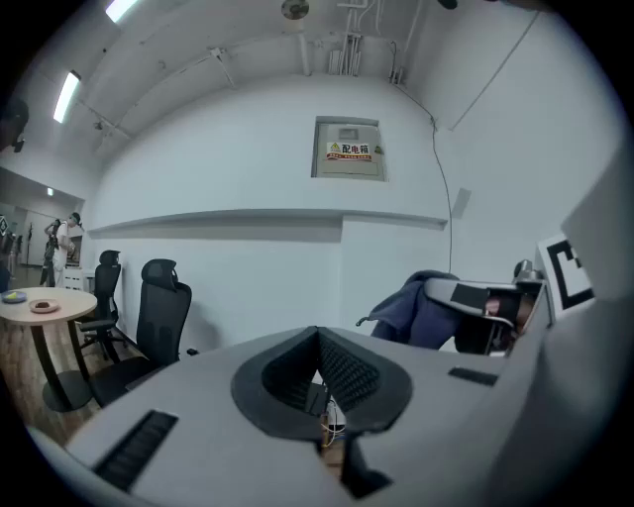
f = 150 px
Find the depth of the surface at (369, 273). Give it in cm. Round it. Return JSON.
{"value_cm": 77}
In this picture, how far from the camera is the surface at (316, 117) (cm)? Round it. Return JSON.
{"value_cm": 84}
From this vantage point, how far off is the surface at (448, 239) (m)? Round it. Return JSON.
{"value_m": 0.76}
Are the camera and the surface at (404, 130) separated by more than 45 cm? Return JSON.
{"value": true}
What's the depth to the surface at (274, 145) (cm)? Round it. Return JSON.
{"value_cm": 82}
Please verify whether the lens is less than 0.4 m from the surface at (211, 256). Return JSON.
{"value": false}
